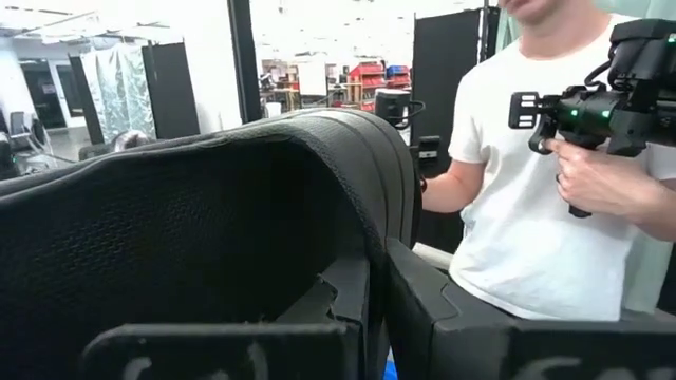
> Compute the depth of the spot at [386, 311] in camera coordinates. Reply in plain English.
The spot at [386, 311] sits about 88 mm away.
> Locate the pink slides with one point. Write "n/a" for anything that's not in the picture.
n/a
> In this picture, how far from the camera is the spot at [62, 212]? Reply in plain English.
Somewhere near 113 mm.
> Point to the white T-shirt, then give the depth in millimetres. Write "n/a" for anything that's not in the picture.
[528, 211], 604 mm
